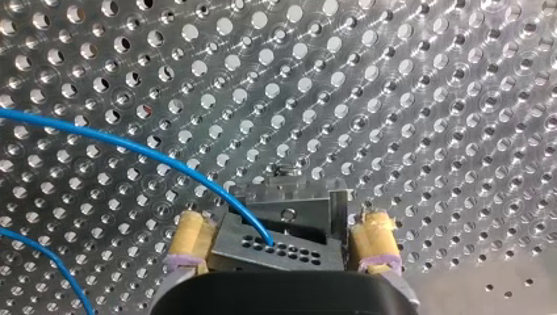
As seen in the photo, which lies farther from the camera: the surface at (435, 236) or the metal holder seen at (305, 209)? The surface at (435, 236).
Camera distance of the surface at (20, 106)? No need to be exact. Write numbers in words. Twenty-four centimetres.
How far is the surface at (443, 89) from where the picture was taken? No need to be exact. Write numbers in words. Twenty-four centimetres.
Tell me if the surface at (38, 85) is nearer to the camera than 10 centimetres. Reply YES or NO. NO.
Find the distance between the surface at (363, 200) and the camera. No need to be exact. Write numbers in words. Twenty-seven centimetres.
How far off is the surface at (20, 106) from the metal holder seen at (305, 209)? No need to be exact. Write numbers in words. Twenty centimetres.
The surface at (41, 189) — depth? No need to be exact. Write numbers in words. Twenty-six centimetres.
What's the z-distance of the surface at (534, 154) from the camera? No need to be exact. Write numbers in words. Twenty-six centimetres.
